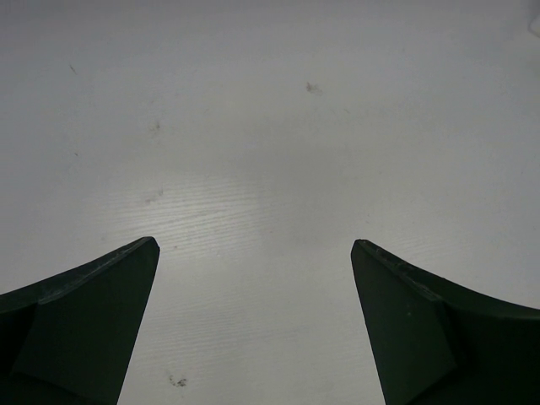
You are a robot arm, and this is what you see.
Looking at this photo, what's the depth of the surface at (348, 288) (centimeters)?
34.2 cm

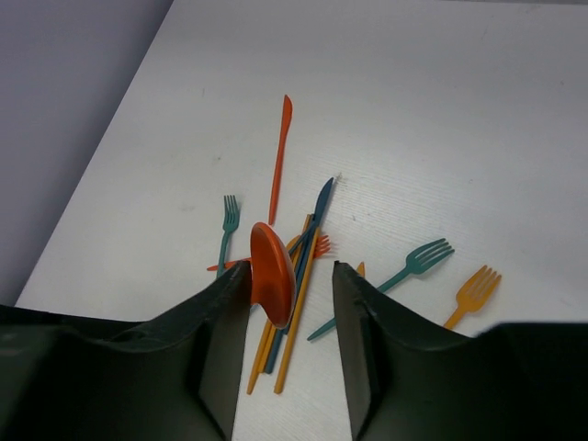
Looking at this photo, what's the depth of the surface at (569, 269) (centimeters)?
31.4 cm

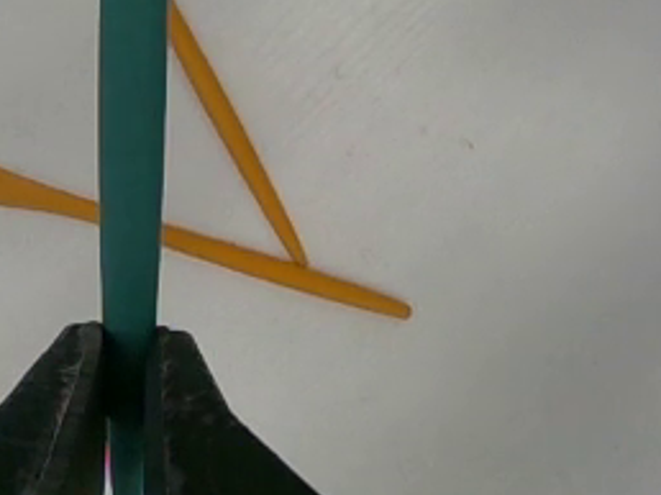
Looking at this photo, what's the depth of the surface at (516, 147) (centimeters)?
36.3 cm

